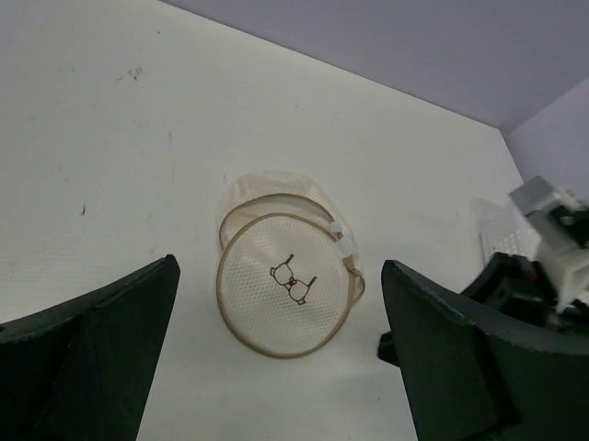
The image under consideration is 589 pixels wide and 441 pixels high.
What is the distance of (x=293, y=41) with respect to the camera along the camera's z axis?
0.649 meters

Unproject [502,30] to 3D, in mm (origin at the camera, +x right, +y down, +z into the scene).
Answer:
(392, -361, 668)

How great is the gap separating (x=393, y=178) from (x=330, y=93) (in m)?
0.193

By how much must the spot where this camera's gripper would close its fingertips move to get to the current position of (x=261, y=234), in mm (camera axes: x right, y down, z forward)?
(-30, -4, 261)

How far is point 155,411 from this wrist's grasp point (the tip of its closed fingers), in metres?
0.254

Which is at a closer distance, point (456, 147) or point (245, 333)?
point (245, 333)

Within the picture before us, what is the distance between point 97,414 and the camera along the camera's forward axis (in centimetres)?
9.0

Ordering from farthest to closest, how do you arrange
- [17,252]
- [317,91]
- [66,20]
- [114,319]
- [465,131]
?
[465,131] > [317,91] > [66,20] > [17,252] > [114,319]

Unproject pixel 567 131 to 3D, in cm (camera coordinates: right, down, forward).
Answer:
(63.4, -21.1, 82.4)

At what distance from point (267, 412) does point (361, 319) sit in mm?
166

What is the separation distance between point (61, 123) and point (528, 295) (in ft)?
1.539

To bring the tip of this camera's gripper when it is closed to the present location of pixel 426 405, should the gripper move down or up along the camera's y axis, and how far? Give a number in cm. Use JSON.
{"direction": "down", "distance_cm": 3.4}

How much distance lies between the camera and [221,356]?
363mm

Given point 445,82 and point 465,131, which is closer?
point 445,82

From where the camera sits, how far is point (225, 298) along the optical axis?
0.378 meters

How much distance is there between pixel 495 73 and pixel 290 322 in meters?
0.710

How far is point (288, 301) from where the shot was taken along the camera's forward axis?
1.313ft

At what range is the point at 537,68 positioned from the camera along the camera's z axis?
758mm

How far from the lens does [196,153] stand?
46.2cm

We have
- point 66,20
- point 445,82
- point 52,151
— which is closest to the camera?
point 52,151

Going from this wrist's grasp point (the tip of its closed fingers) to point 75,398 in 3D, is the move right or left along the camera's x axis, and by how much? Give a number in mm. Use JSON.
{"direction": "left", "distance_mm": 44}

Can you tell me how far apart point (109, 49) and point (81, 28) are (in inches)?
1.74

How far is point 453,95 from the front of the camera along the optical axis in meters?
0.805

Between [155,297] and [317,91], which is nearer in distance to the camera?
[155,297]

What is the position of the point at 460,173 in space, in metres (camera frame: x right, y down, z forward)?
(0.342, -0.102, 0.733)

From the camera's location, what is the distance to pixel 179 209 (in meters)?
0.417

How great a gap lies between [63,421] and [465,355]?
0.089m
